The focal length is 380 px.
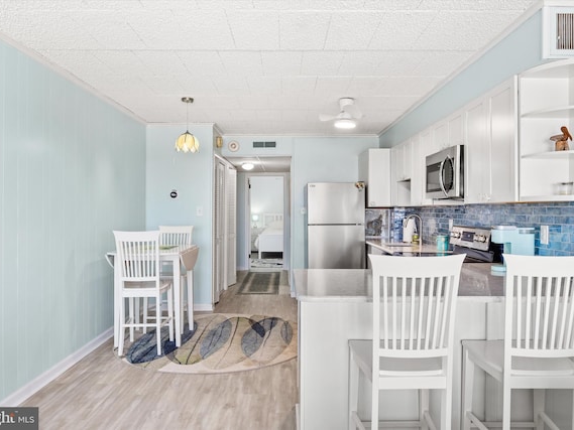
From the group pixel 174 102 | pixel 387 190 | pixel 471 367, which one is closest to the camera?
pixel 471 367

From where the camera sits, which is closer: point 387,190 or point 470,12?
point 470,12

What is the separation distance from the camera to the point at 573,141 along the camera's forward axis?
2061mm

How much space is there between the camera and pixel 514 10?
2114 millimetres

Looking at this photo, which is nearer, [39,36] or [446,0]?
[446,0]

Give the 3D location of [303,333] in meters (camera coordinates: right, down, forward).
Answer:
(0.08, 0.60, 1.92)

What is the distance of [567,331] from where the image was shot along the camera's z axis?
158cm

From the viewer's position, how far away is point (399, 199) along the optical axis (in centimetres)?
448

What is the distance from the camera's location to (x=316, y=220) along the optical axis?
5062mm

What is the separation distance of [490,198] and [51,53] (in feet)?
10.4

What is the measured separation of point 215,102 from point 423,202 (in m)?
2.30

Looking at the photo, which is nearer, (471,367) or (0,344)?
(471,367)

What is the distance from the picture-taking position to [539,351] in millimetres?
1571

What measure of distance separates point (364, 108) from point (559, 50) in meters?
2.20

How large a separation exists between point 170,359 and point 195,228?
6.61 feet

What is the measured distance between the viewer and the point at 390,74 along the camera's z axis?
3111mm

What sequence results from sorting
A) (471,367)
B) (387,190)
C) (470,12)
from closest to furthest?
1. (471,367)
2. (470,12)
3. (387,190)

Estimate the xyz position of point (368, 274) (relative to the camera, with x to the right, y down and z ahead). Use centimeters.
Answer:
(51, 37, 237)

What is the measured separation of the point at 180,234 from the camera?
4.61 meters

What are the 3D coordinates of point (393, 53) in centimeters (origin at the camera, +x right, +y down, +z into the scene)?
(76, -114, 270)

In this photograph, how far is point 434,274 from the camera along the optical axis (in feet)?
5.03

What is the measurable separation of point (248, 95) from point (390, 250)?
2060mm

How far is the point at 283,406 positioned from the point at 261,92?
2649mm
